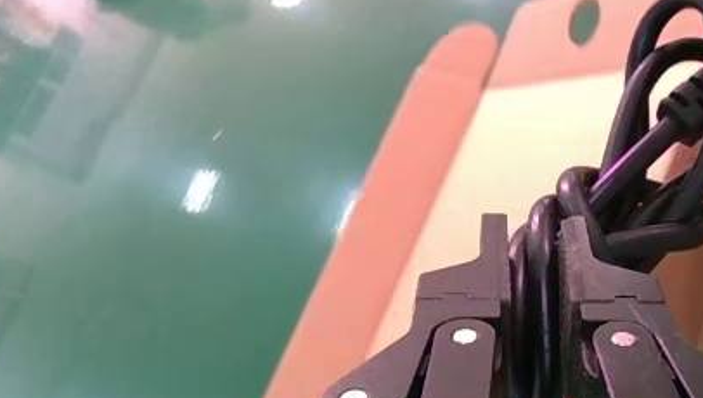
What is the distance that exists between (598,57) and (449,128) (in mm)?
114

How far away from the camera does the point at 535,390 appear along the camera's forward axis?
15.2cm

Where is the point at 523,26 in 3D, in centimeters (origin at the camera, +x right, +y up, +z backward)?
(9.7, 9.7, -41.9)

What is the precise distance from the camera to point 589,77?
0.356m

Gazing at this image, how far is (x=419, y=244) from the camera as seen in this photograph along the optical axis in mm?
420

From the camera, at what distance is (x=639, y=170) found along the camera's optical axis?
16.7cm

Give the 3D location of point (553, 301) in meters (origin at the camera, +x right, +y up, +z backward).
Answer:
(0.043, -0.022, -0.154)

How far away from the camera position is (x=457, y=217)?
403 mm

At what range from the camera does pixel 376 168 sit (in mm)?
470

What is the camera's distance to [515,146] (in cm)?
38.8

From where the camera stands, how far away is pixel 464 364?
0.369 ft

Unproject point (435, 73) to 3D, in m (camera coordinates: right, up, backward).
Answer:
(0.054, 0.078, -0.472)

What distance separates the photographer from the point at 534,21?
0.413m
